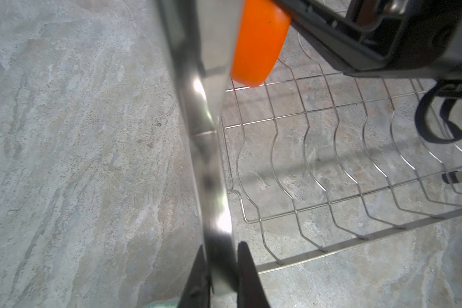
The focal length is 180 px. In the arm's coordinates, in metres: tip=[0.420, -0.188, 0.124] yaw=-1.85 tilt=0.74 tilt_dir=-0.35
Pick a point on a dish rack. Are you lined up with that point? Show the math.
Dish rack: at (336, 176)
Where the gripper would land if it went straight down: (220, 254)
Error right in the picture: about 0.153 m
Error up in the picture: about 0.052 m
Picture right, in the arm's axes = (cos(yaw), sin(yaw)) = (cos(-1.85), sin(-1.85)) = (-0.276, -0.961)
Picture up, in the arm's axes = (-sin(yaw), cos(yaw)) = (0.961, -0.276)
Move = error right * picture right + error up * picture up = 0.153 * (-0.276, -0.961) + 0.052 * (0.961, -0.276) = (0.008, -0.161) m
Goal = tip + move = (0.420, -0.188) + (0.008, -0.161) = (0.428, -0.349) m
Length of the move = sqrt(0.008^2 + (-0.161)^2) = 0.161 m
Lined up (within 0.02 m)? 0.161 >= 0.02, so no
